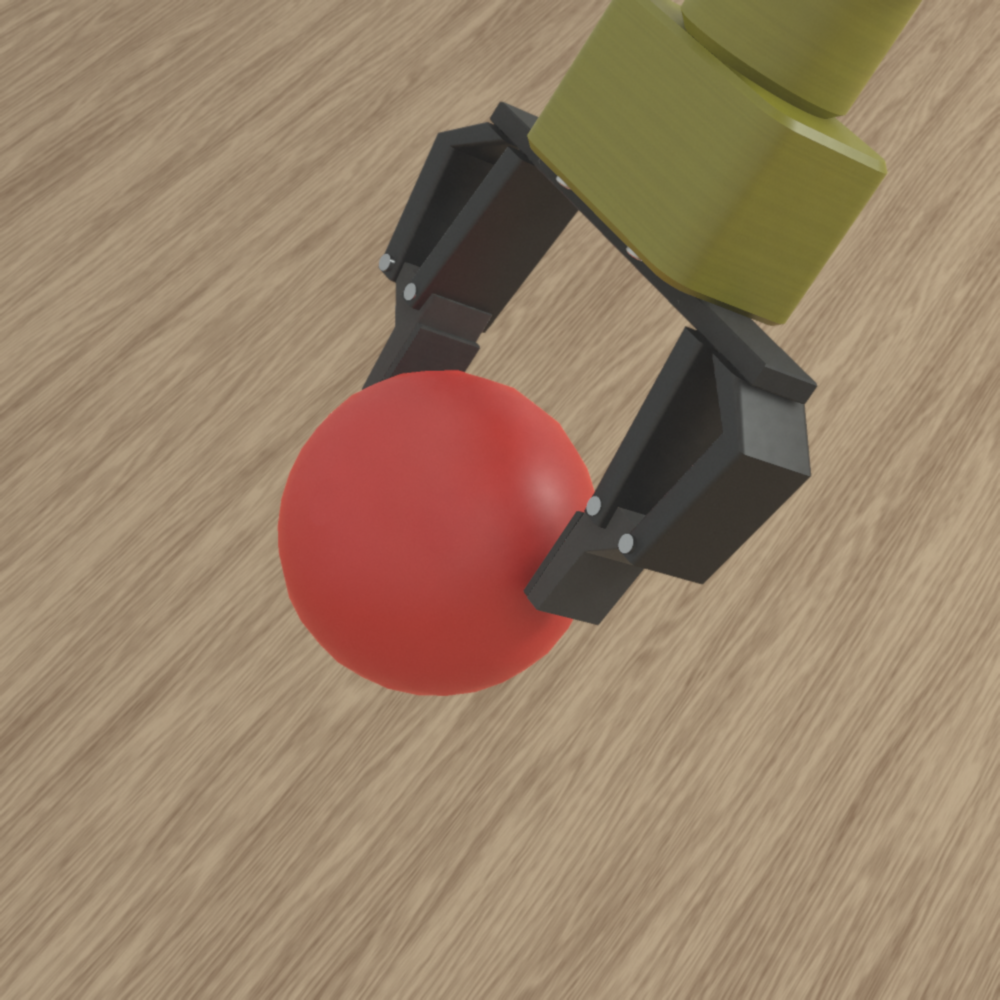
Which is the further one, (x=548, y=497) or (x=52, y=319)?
(x=52, y=319)

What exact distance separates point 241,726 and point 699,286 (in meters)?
0.559

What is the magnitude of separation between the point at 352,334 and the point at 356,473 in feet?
2.457

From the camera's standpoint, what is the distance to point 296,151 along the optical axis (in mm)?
1529

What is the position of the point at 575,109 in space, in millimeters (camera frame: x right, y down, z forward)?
(18, -94, 616)

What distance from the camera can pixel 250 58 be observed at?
1.633 meters

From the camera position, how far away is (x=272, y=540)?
47.69 inches

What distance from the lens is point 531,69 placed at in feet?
5.289

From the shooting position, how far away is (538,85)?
1594 millimetres

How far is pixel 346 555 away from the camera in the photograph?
2.015 feet

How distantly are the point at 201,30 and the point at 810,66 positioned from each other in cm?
113.6

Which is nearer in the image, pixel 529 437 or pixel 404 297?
pixel 529 437

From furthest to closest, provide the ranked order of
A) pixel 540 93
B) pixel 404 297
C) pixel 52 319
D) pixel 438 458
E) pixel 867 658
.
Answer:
pixel 540 93 → pixel 52 319 → pixel 867 658 → pixel 404 297 → pixel 438 458

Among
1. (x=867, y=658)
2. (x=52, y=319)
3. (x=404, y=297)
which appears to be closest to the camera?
(x=404, y=297)

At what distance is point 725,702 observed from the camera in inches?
43.64

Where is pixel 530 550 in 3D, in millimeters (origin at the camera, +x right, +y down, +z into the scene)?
(7, 12, 613)

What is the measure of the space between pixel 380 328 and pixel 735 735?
372 mm

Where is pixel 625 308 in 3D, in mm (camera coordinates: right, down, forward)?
(67, -103, 1376)

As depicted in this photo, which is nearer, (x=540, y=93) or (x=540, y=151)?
(x=540, y=151)

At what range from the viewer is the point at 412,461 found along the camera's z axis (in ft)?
2.005

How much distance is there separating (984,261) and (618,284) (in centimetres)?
20.3

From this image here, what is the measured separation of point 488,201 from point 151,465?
643 mm

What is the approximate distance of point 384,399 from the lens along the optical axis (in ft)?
2.059
